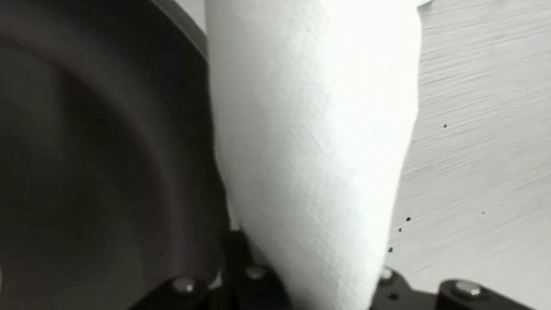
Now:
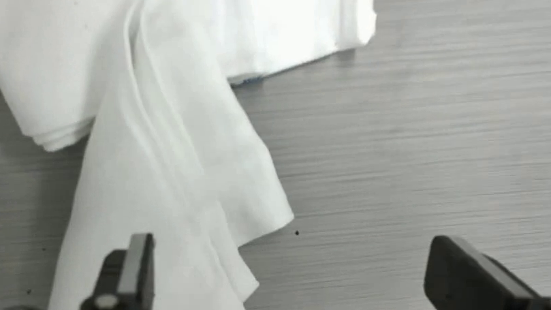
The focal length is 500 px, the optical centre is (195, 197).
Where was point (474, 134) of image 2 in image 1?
[538, 35]
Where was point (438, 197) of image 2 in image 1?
[519, 85]
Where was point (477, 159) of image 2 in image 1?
[539, 54]
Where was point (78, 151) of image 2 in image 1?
hidden
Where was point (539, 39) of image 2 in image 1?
out of view
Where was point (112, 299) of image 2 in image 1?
on the gripper
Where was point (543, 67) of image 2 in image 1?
out of view
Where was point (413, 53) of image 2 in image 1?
out of view
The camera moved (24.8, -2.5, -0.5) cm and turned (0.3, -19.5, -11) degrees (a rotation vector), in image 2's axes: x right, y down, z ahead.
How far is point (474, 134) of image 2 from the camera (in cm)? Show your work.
Same point in image 1: (538, 35)
Lens distortion: small
Without the rotation = (538, 35) rotated by (-0.3, 19.5, 11) degrees = (922, 89)
Disparity in x = 922 - 474 = 448 px
Pixels from centre = 922 - 195 = 727 px
Depth = (focal length · move right - pixels from centre · move ahead) / disparity = (500 · 24.8 - 727 · (-0.5)) / 448 = (12400 - (-363.5)) / 448 = 12763.5 / 448 = 28.5 cm
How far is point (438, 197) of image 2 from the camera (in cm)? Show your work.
Same point in image 1: (519, 85)
Lens distortion: small
Without the rotation = (519, 85) rotated by (-0.3, 19.5, 11) degrees = (869, 154)
Disparity in x = 869 - 438 = 431 px
Pixels from centre = 869 - 195 = 674 px
Depth = (focal length · move right - pixels from centre · move ahead) / disparity = (500 · 24.8 - 674 · (-0.5)) / 431 = (12400 - (-337)) / 431 = 12737 / 431 = 29.6 cm
